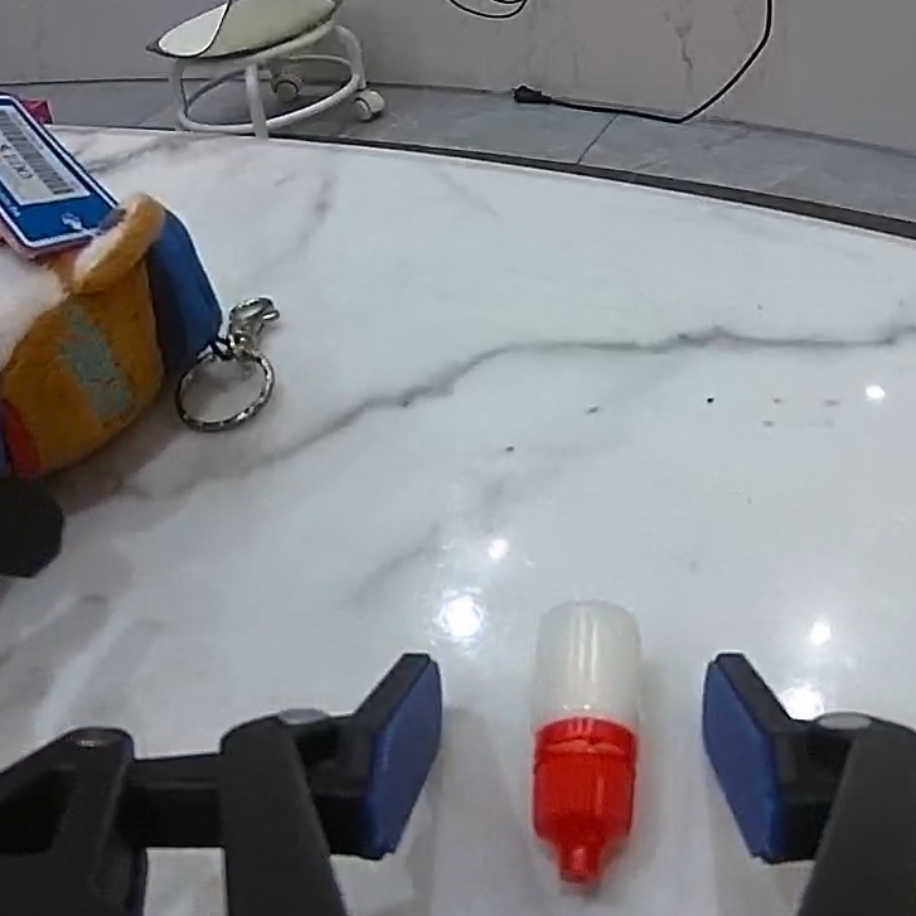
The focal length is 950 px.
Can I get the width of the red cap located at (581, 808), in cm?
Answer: The span of the red cap located at (581, 808) from edge to edge is 1.6 centimetres.
